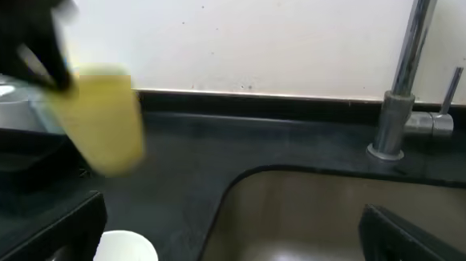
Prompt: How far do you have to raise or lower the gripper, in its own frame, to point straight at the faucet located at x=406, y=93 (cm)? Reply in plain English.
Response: The gripper's vertical error to the faucet located at x=406, y=93, expressed in its own frame, is 5.6 cm down.

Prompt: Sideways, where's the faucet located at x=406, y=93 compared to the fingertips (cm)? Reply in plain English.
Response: Measured left/right from the fingertips, the faucet located at x=406, y=93 sits 22.3 cm right.

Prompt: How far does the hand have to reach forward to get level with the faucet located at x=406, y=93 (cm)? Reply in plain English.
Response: The forward offset of the faucet located at x=406, y=93 from the gripper's fingertips along the approach axis is 25.2 cm.

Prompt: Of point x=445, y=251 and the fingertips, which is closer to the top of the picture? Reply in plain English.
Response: The fingertips are closer to the top edge than point x=445, y=251.

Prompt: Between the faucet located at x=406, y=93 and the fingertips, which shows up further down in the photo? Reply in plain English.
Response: In the photo, the fingertips appear further down.

